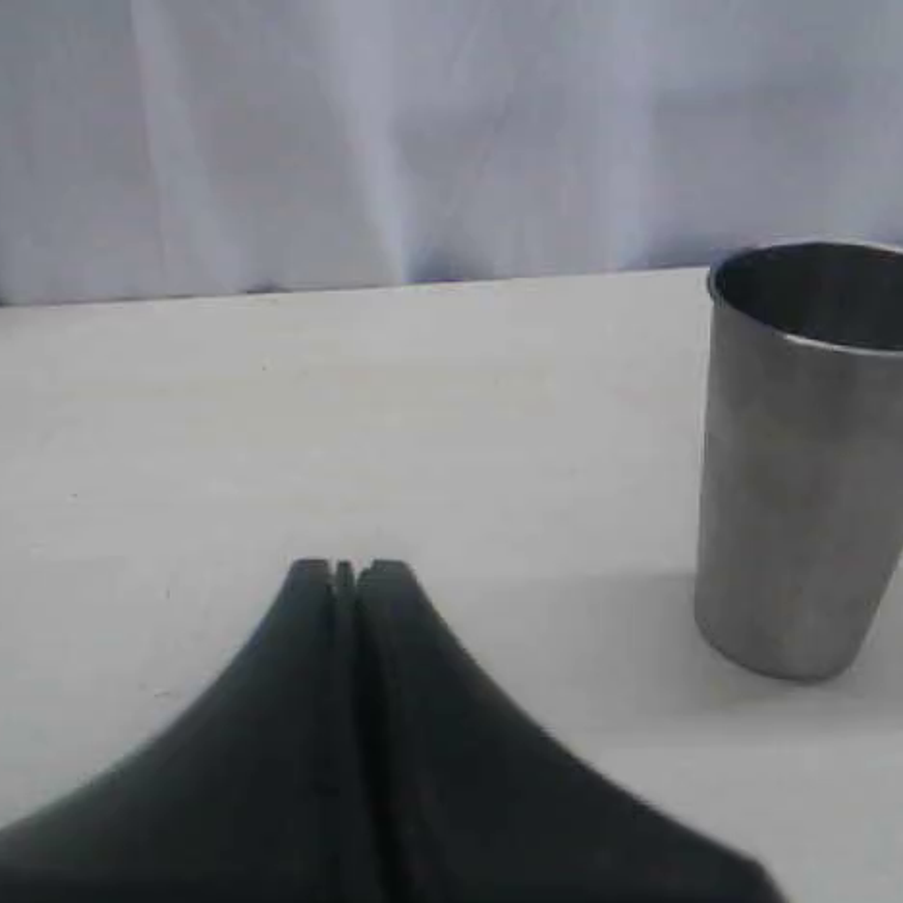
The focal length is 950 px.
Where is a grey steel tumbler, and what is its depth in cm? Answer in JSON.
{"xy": [824, 454], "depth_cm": 30.0}
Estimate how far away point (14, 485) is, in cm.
50.3
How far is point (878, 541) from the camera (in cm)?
32.0
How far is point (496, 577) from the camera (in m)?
0.417
